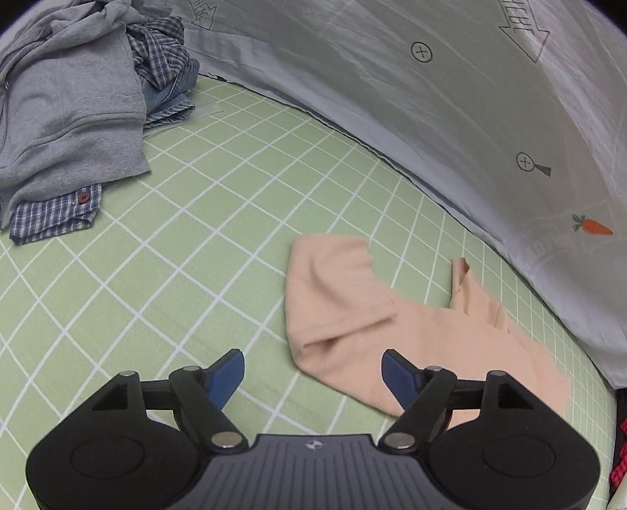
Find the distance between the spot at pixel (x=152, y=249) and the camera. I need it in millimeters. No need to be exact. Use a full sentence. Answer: The z-distance from the camera to the spot at pixel (x=152, y=249) is 201 millimeters.
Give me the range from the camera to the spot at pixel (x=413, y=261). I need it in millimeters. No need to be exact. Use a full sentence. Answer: The spot at pixel (x=413, y=261) has a depth from the camera of 290 millimeters.
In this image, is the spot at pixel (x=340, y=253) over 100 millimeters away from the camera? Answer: Yes
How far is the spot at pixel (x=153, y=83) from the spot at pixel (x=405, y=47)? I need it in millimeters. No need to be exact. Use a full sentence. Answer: The spot at pixel (x=153, y=83) and the spot at pixel (x=405, y=47) sit about 311 millimeters from each other.
